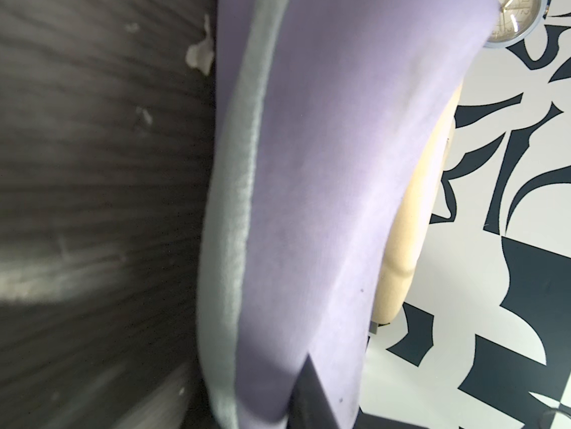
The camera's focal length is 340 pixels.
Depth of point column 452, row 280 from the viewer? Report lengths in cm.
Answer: 65.9 cm
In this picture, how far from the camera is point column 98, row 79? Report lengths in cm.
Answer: 4.2 cm
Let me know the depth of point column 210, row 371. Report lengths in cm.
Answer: 7.0 cm
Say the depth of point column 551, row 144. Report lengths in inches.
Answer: 23.0 in
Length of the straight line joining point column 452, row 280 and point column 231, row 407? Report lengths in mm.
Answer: 666 mm
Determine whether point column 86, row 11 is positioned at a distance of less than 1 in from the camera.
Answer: no
